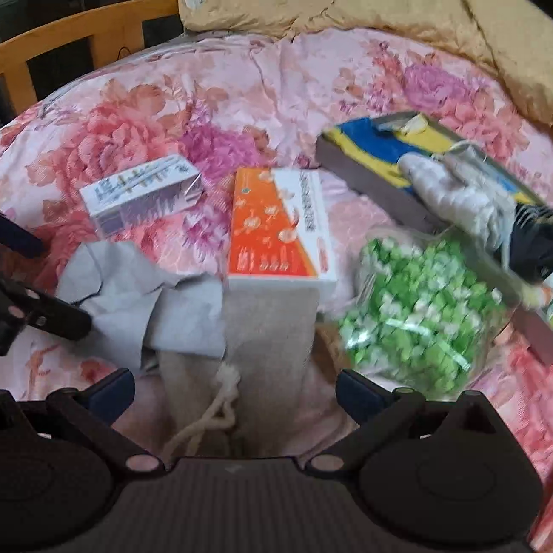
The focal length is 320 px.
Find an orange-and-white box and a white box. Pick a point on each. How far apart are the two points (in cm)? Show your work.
Orange-and-white box: at (276, 230), depth ≈ 23.8 cm
White box: at (142, 194), depth ≈ 27.2 cm
Gap across the image ≈ 12.5 cm
Depth gap = 27.2 - 23.8 = 3.4 cm
Distance = sqrt(gap across the image^2 + depth gap^2) = sqrt(12.5^2 + 3.4^2) = 13.0 cm
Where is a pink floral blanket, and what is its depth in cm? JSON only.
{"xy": [155, 106], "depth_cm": 33.9}
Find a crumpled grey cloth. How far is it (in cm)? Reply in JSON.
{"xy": [142, 298], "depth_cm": 18.4}
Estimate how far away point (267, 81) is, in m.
0.425
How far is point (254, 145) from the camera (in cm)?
34.4
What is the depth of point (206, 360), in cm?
20.0
